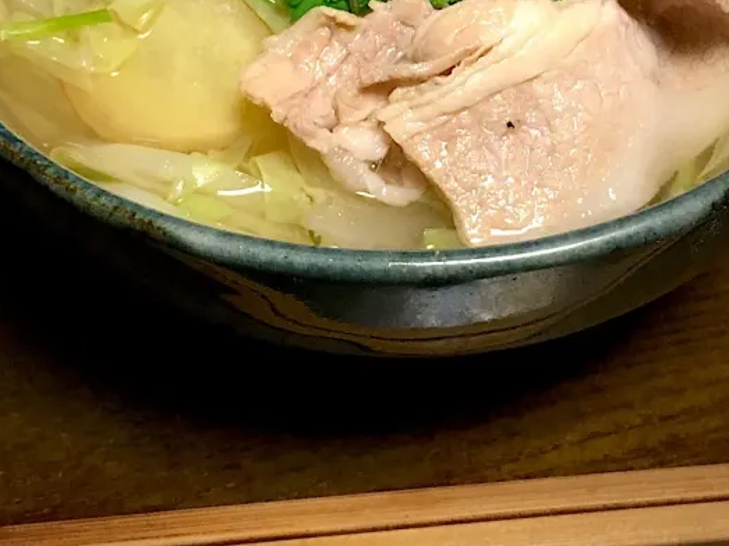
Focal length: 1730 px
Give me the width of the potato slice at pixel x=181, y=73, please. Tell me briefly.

Probably around 3.3 cm.

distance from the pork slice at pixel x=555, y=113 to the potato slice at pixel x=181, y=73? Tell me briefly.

6.7 cm or so.

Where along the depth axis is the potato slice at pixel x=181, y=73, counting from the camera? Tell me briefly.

30.5 cm from the camera.

